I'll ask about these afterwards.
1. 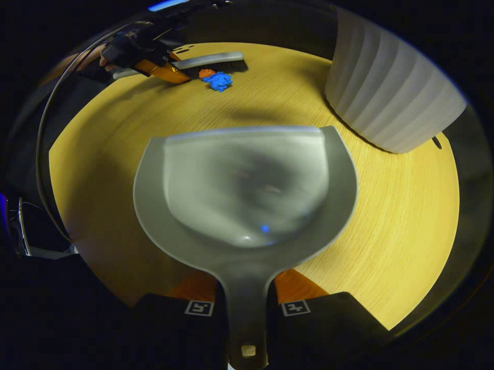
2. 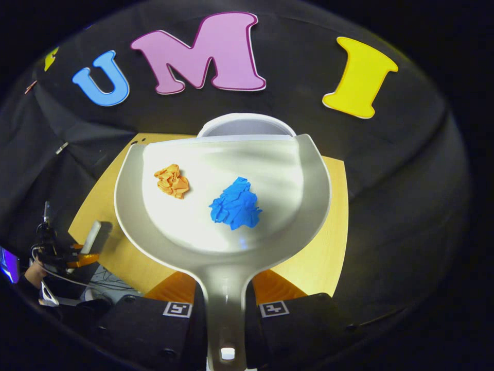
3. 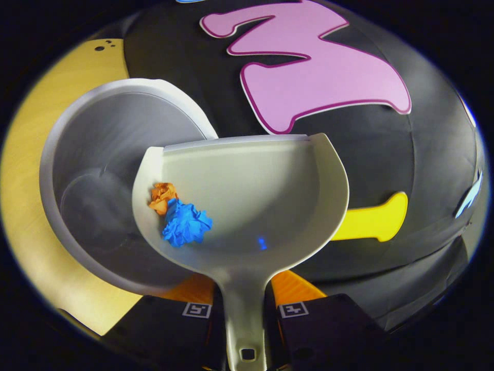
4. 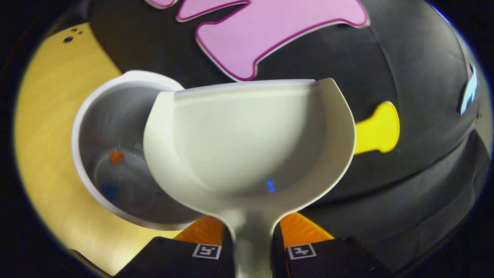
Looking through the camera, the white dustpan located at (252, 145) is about 153mm away.
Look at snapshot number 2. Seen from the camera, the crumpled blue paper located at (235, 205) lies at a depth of 149mm.
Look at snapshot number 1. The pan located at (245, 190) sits 152mm from the camera.
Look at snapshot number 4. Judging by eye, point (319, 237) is 76mm from the camera.
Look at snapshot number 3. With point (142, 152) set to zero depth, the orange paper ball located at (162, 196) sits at -32mm.
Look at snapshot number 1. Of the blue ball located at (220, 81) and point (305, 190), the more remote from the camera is the blue ball located at (220, 81).
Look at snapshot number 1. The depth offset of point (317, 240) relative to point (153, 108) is -103mm.
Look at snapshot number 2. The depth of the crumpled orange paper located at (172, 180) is 151mm.
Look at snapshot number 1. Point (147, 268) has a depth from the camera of 132mm.
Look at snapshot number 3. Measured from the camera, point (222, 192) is 156mm away.
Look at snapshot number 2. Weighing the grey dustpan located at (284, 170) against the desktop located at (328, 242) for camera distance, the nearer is the grey dustpan.
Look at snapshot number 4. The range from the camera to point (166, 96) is 159mm.
